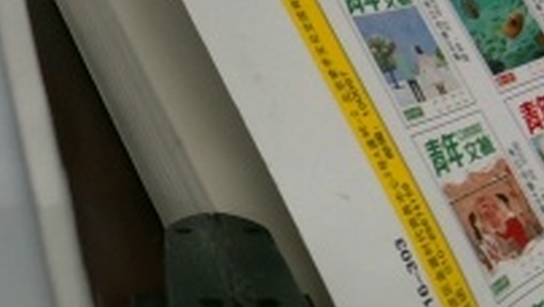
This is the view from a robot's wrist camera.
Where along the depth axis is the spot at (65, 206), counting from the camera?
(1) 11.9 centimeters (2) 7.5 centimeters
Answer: (1)
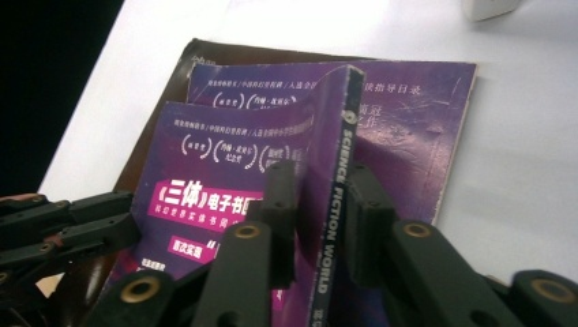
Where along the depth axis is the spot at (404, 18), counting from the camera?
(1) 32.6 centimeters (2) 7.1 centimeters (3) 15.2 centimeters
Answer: (3)
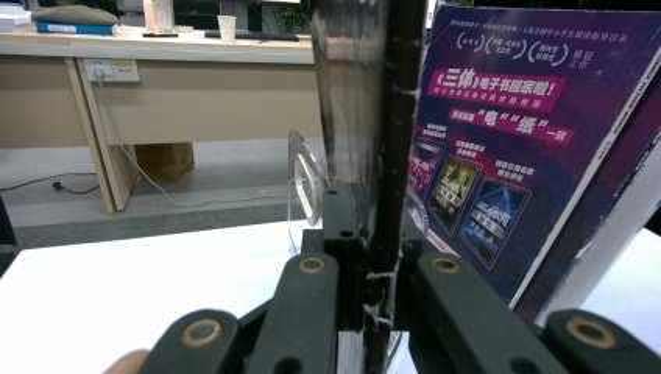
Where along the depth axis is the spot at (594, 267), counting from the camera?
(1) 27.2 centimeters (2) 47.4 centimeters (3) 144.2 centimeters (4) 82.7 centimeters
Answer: (1)
